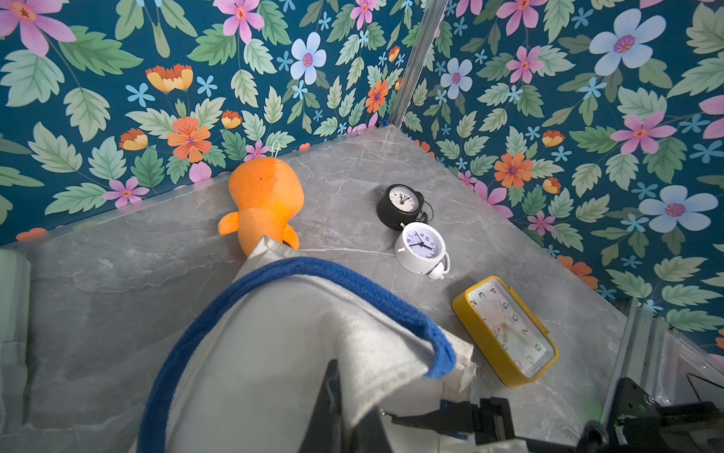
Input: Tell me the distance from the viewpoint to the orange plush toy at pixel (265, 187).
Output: 40.4 cm.
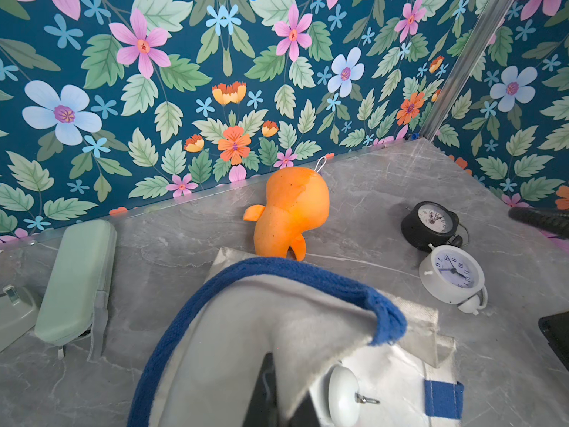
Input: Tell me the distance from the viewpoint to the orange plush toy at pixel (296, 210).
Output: 41.1 cm.
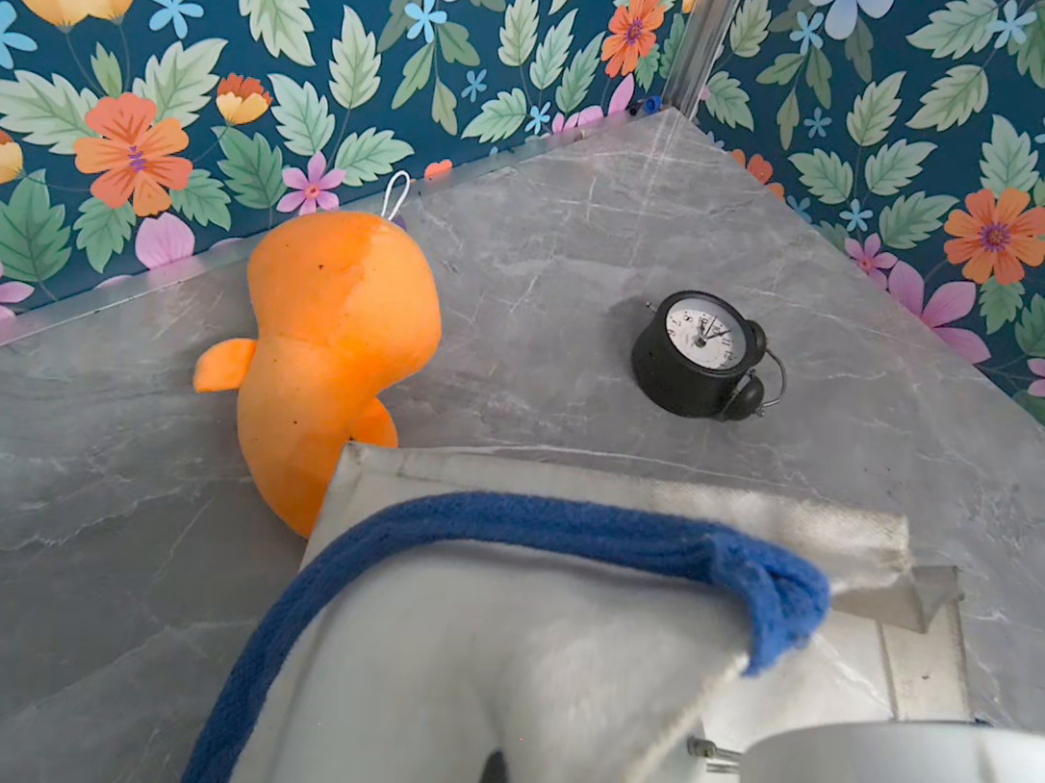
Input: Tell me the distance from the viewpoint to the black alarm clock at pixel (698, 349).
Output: 47.8 cm.
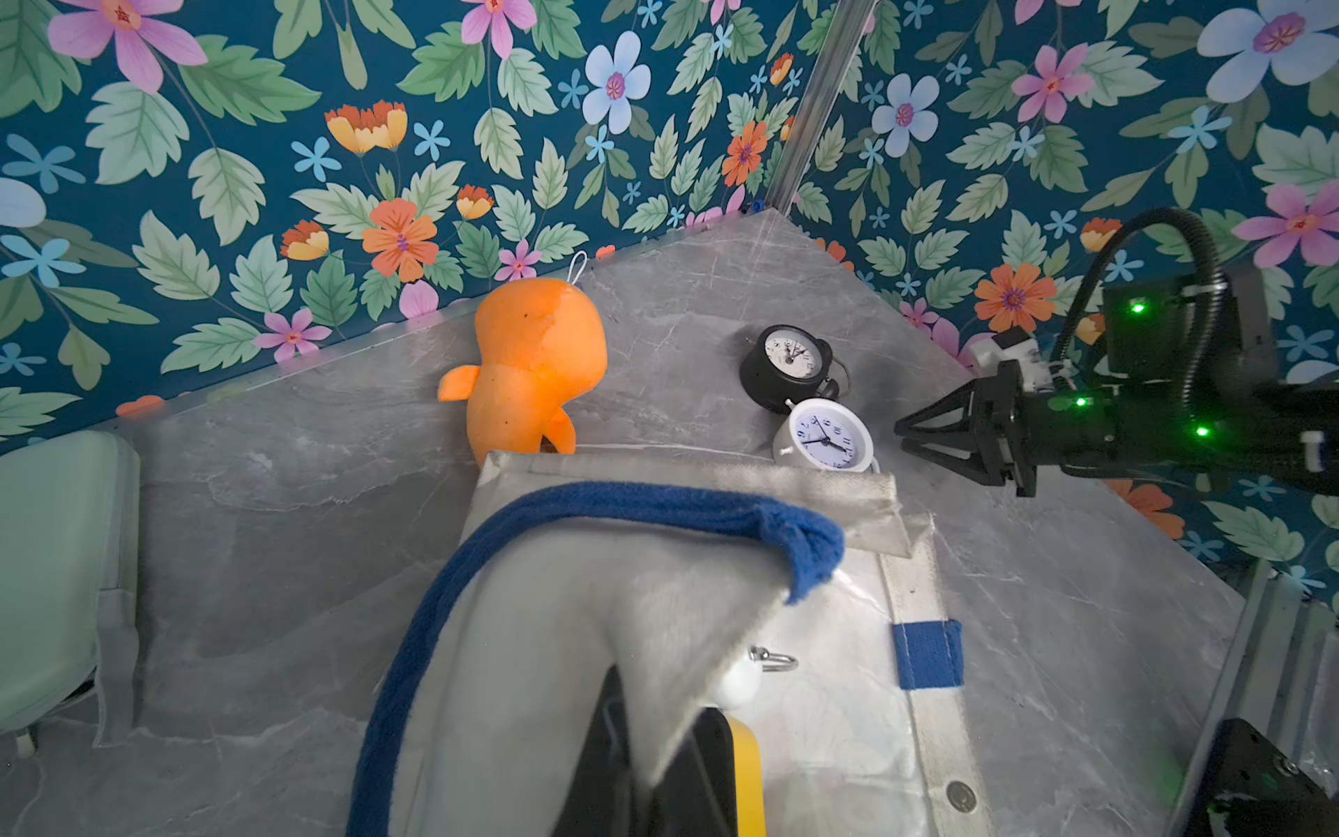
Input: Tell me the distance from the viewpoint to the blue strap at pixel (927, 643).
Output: 32.3 cm.
